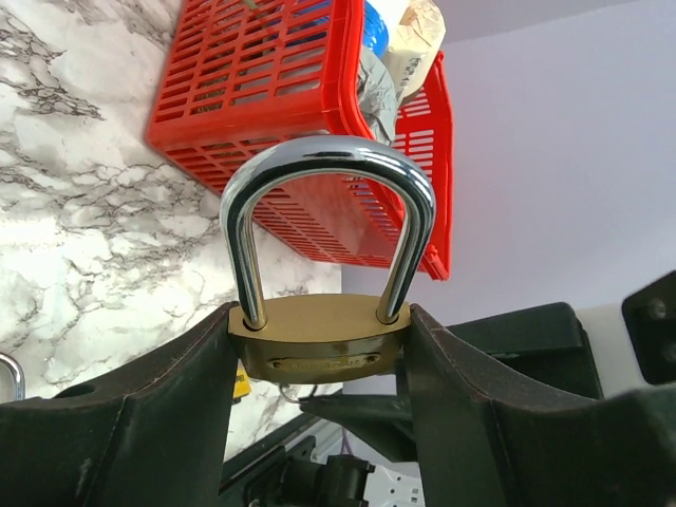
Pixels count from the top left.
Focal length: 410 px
> i need the depth for the shackle @ (x=329, y=160)
(in cm)
7.7 cm
> Compare the depth of the point at (x=386, y=246) and the padlock @ (x=317, y=340); which is closer to the camera?
the padlock @ (x=317, y=340)
> Where along the depth axis is the point at (x=548, y=388), counting from the camera (cm)?
7.5 cm
> Which one's further back, the point at (x=342, y=337) or the point at (x=138, y=411)?
the point at (x=342, y=337)
